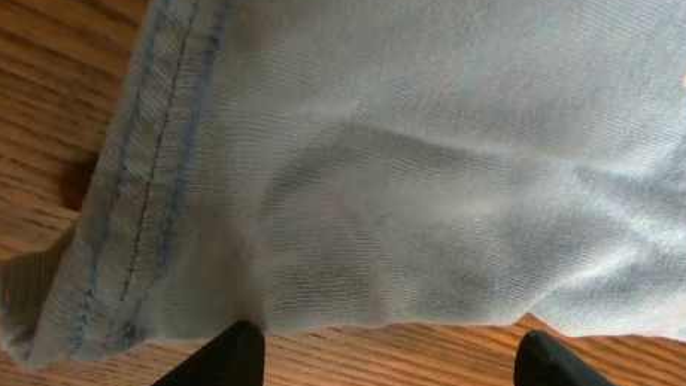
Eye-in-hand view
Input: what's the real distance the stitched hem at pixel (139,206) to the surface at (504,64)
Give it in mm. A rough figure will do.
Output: 81 mm
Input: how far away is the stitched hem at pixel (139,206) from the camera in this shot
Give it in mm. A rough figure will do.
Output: 106 mm
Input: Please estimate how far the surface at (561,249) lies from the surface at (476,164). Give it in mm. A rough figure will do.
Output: 32 mm
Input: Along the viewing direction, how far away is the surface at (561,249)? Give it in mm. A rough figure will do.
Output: 112 mm
